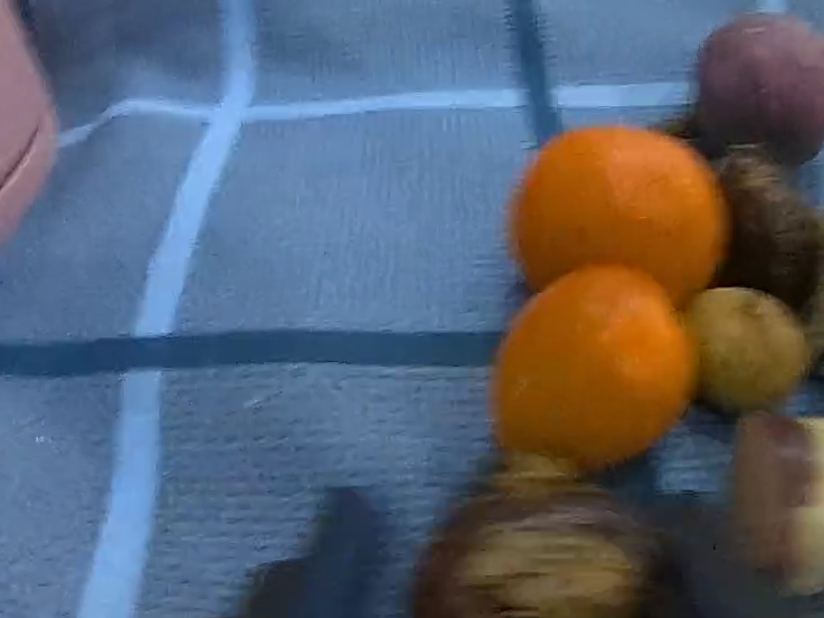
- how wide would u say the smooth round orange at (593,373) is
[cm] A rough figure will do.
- Something like 4 cm.
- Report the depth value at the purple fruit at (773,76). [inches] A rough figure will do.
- Roughly 7 in from the viewpoint.
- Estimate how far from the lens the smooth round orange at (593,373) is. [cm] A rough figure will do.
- About 12 cm from the camera.
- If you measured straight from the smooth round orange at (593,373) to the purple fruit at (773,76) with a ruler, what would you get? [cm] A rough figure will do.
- It's about 11 cm.
